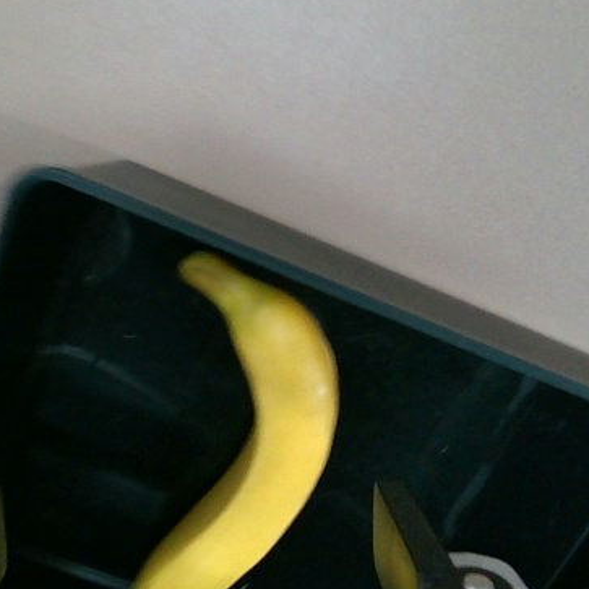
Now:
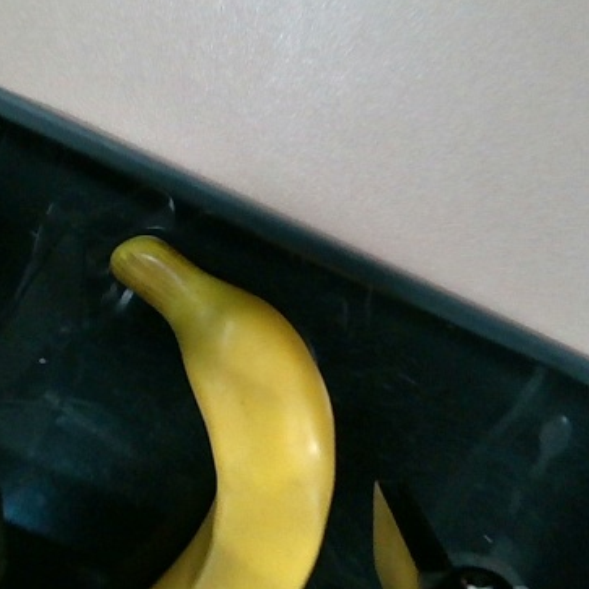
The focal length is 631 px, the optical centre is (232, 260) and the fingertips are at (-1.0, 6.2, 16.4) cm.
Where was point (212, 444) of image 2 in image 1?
[250, 390]
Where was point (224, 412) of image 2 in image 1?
[260, 370]
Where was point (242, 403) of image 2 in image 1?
[273, 362]
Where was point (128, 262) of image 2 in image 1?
[192, 270]
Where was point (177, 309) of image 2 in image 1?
[227, 301]
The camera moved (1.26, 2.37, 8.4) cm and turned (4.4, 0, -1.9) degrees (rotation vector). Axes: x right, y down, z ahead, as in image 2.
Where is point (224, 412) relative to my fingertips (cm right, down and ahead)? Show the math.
In image 1: (260, 370)
Lens distortion: small
Without the rotation = (260, 370) rotated by (-4.4, 0, 1.9) degrees = (256, 422)
Disparity in x = 256 - 224 = 32 px
Pixels from centre = 256 - 232 = 24 px
Depth = (focal length * move right - pixels from centre * move ahead) / disparity = (631 * 1.26 - 24 * 8.4) / 32 = (795.06 - 201.6) / 32 = 593.46 / 32 = 18.5 cm
Right of the camera = (x - centre x) * depth / focal length = (224 - 232) * 18.5 / 631 = -0.2 cm
Down from the camera = (y - centre y) * depth / focal length = (412 - 260) * 18.5 / 631 = 4.5 cm
From the fingertips = (right, down, depth) - fingertips = (-0.2, 4.5, 18.5) - (-1.0, 6.2, 16.4) = (0.8, -1.7, 2.1) cm
If I closed now, would that point be between the fingertips? no
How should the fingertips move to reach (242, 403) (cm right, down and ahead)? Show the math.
In image 1: (273, 362)
Lens distortion: small
Without the rotation = (273, 362) rotated by (-4.4, 0, 1.9) degrees = (269, 414)
Disparity in x = 269 - 242 = 27 px
Pixels from centre = 269 - 232 = 37 px
Depth = (focal length * move right - pixels from centre * move ahead) / disparity = (631 * 1.26 - 37 * 8.4) / 27 = (795.06 - 310.8) / 27 = 484.26 / 27 = 17.9 cm
Right of the camera = (x - centre x) * depth / focal length = (242 - 232) * 17.9 / 631 = 0.3 cm
Down from the camera = (y - centre y) * depth / focal length = (403 - 260) * 17.9 / 631 = 4.1 cm
From the fingertips = (right, down, depth) - fingertips = (0.3, 4.1, 17.9) - (-1.0, 6.2, 16.4) = (1.3, -2.1, 1.5) cm
If I closed now, would that point be between the fingertips? no
